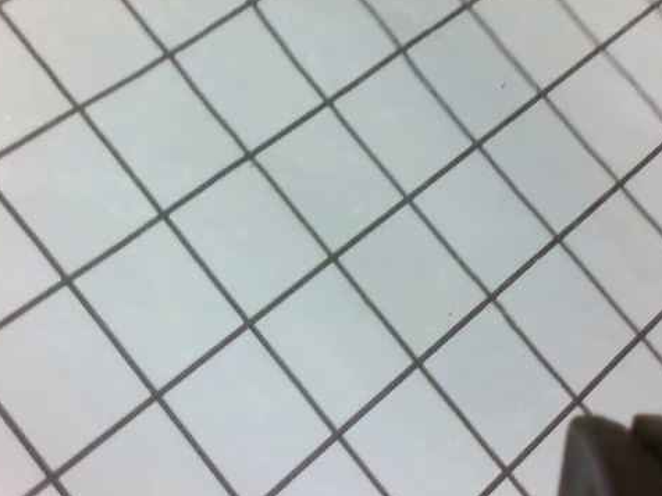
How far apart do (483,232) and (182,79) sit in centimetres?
12.7

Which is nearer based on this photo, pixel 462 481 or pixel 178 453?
pixel 178 453

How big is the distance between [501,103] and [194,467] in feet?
0.617

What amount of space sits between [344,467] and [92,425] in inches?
3.32

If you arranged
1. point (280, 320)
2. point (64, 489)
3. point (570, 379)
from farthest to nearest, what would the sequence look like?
point (570, 379), point (280, 320), point (64, 489)

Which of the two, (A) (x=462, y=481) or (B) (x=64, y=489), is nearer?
(B) (x=64, y=489)

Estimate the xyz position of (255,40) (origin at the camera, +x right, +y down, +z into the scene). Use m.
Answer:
(-0.029, -0.079, 0.322)

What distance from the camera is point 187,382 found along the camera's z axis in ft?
0.909

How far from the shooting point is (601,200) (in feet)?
1.142

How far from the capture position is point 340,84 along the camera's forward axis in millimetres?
328

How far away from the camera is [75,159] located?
0.945 feet

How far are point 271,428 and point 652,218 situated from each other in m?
0.182

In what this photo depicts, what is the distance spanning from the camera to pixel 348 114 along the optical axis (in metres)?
0.325

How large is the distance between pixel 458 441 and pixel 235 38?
0.170m

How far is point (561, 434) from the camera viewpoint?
0.313 meters

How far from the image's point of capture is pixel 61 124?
11.41 inches

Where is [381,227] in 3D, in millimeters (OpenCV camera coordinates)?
(19, -8, 315)

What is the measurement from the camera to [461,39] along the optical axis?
35.0cm

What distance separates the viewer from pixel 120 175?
291 mm

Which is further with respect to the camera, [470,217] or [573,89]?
[573,89]

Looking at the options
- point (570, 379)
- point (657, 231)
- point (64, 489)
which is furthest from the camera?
point (657, 231)

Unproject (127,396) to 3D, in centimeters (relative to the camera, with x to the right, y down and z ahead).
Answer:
(-6.6, 4.8, 27.0)

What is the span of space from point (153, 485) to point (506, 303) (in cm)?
14.5
